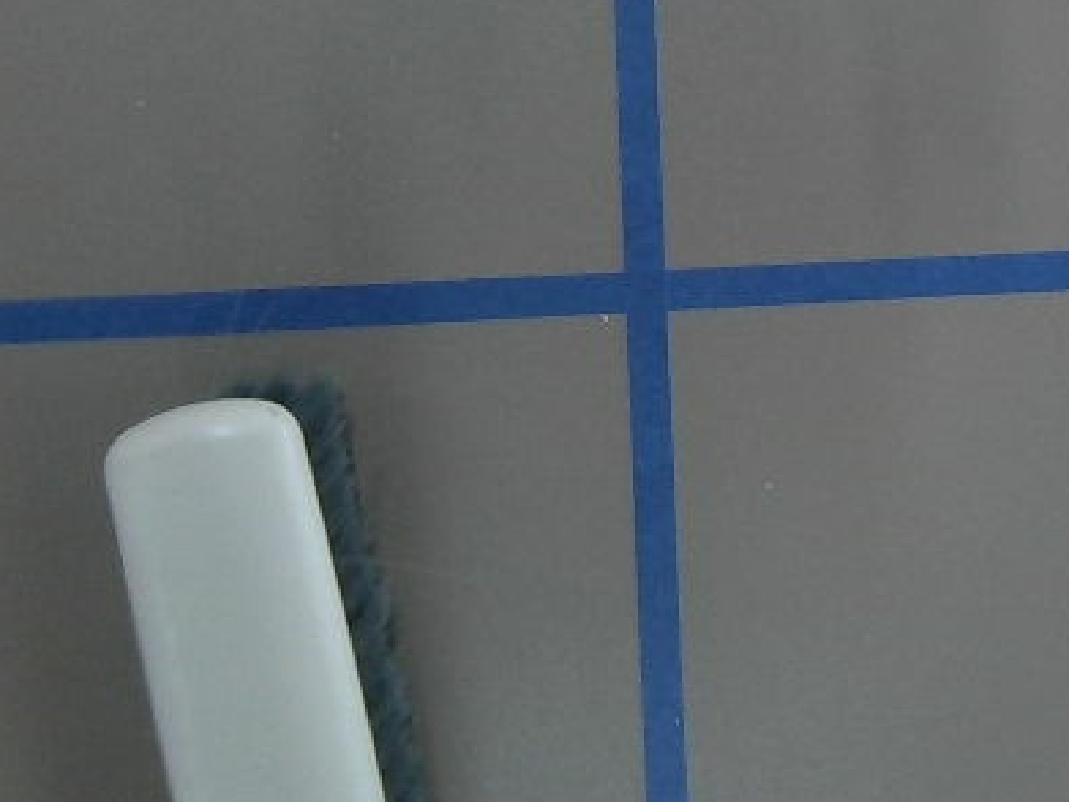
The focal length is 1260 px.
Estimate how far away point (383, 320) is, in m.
0.294
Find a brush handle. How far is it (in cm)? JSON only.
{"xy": [235, 596], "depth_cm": 23.9}
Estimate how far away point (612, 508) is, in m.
0.298
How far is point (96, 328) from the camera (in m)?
0.289
